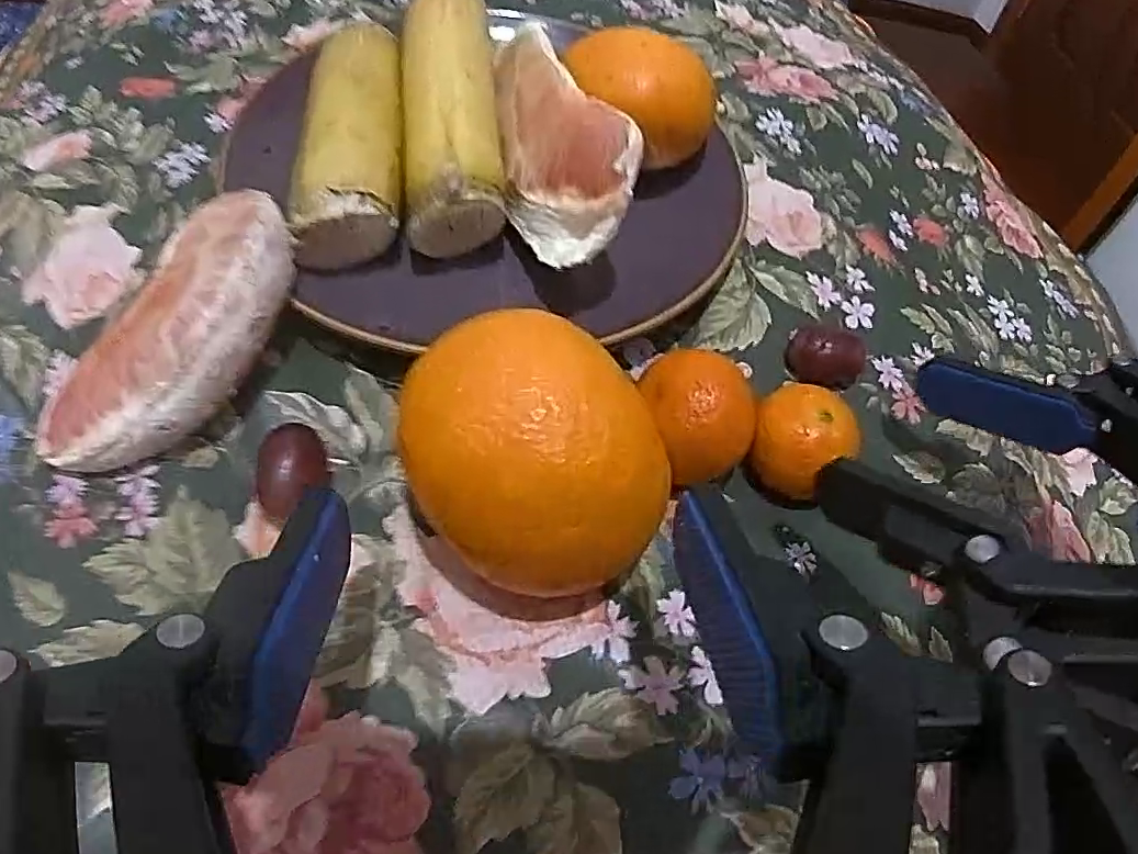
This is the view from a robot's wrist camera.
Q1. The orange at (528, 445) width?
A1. 50mm

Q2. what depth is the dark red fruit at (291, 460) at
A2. 161mm

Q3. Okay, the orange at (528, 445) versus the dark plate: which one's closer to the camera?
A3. the orange

